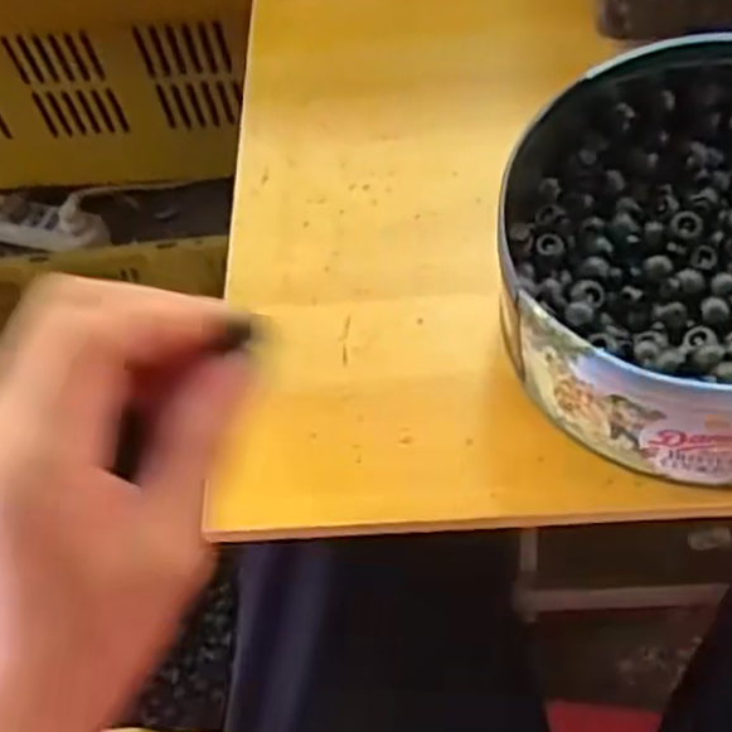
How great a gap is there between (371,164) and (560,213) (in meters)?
0.121

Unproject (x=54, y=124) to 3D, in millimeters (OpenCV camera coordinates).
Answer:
(-375, -288, 1174)

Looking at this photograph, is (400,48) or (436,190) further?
(400,48)

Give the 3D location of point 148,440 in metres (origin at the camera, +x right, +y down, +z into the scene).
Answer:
(-0.062, 0.022, 0.263)

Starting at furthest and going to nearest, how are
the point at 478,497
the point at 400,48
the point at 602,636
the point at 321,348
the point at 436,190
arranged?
1. the point at 602,636
2. the point at 400,48
3. the point at 436,190
4. the point at 321,348
5. the point at 478,497

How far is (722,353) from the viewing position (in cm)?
35.0

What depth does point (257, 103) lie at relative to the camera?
1.749ft

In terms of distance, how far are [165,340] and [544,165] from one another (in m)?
0.236

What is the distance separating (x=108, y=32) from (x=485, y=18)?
2.103ft

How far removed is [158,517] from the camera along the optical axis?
0.264m

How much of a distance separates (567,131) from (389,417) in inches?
6.44

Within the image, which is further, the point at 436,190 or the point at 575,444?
the point at 436,190

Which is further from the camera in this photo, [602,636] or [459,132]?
[602,636]

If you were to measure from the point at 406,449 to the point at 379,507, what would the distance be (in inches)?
1.25

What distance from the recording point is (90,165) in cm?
121.4

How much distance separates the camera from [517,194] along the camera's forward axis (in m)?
0.432

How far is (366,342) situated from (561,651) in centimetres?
55.2

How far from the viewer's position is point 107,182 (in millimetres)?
1201

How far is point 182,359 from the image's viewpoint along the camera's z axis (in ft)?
0.895

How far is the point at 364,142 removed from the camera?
1.676 ft

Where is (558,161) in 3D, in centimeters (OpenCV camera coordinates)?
(9.2, -9.5, 43.8)

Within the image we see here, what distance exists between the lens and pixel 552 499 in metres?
0.382

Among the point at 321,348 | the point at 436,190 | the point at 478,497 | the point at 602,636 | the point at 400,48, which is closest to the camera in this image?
the point at 478,497
